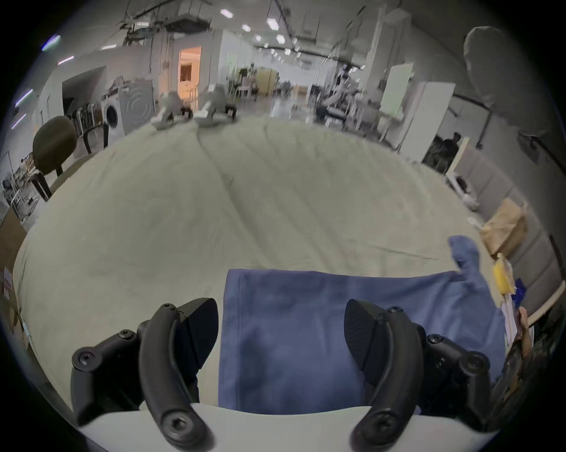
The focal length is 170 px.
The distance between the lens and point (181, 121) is 0.57 metres.
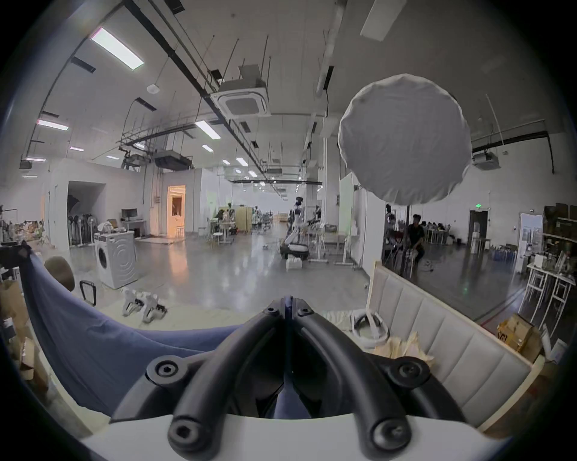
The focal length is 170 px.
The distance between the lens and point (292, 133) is 6.79 metres.
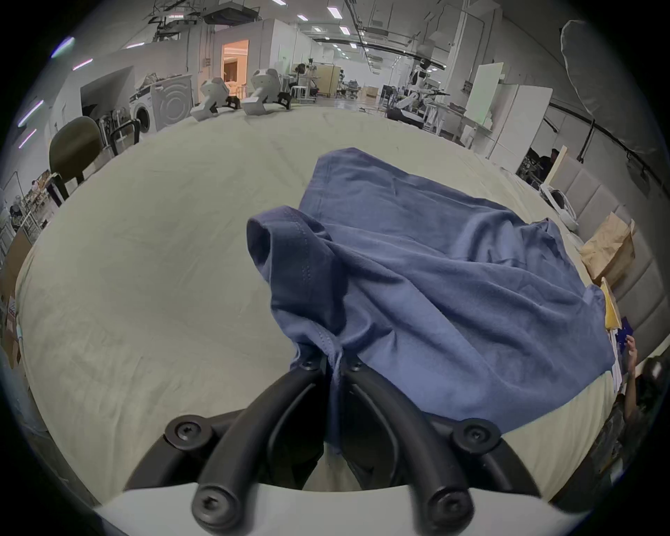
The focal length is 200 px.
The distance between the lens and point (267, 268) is 0.11 metres.
